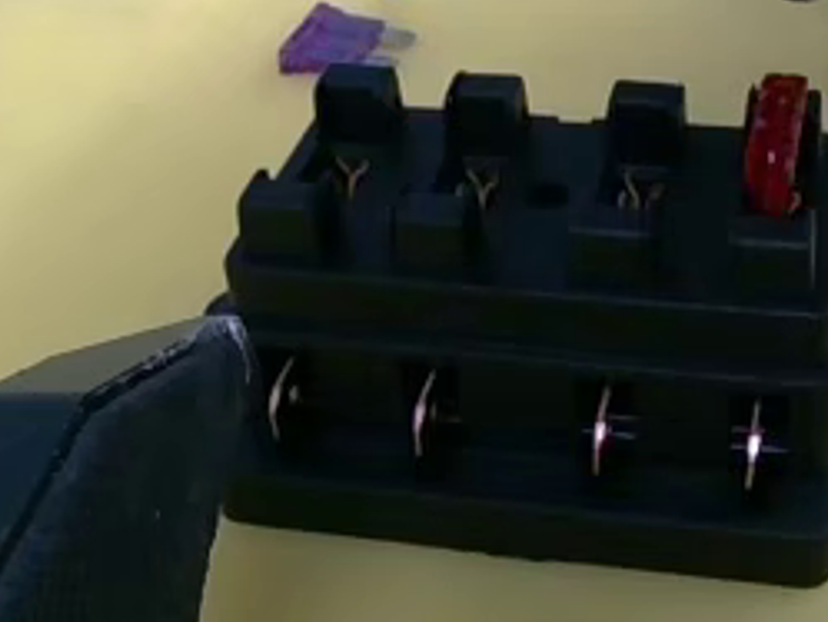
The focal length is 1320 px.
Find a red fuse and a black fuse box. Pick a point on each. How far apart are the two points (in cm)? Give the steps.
Red fuse: at (776, 141), depth: about 12.6 cm
Black fuse box: at (553, 337), depth: about 13.0 cm
Difference across the image: about 2.9 cm
Depth difference = 13.0 - 12.6 = 0.4 cm
Total distance = sqrt(difference across the image^2 + depth difference^2) = sqrt(2.9^2 + 0.4^2) = 2.9 cm
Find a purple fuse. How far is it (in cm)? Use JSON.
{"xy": [334, 34], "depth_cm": 22.6}
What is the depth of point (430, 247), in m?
0.129
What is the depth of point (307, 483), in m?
0.136
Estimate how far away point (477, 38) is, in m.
0.228
